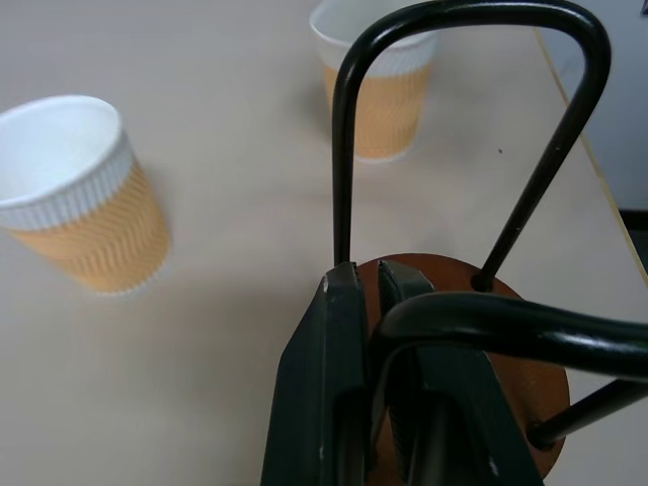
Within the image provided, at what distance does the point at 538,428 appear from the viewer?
0.393ft

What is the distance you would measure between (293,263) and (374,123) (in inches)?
4.01

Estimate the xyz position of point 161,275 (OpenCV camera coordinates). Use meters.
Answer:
(-0.096, 0.018, 0.234)

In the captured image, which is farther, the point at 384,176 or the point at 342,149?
the point at 384,176

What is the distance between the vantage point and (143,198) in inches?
7.84

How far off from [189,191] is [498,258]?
20.3 cm

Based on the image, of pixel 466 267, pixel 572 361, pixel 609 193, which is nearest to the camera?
pixel 572 361

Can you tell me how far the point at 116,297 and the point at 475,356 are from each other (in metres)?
0.218

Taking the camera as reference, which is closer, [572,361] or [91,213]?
[572,361]

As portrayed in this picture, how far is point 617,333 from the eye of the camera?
52mm

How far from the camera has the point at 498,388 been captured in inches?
2.45

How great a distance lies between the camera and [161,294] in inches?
8.93

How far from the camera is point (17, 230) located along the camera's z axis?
17.0 centimetres

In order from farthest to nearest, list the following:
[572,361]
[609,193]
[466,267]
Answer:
1. [609,193]
2. [466,267]
3. [572,361]

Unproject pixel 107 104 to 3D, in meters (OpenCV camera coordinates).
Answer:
(-0.108, -0.070, 0.197)

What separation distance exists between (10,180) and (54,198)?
0.147 feet

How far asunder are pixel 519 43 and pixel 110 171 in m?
0.353

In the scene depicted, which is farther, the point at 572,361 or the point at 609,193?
the point at 609,193

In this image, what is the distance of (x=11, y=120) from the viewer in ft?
0.627

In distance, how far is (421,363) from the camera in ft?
0.207

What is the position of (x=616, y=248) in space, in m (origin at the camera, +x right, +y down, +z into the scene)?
(0.163, 0.002, 0.220)

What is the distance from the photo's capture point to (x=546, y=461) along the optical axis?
0.119m

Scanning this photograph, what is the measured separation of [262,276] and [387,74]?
0.435 ft
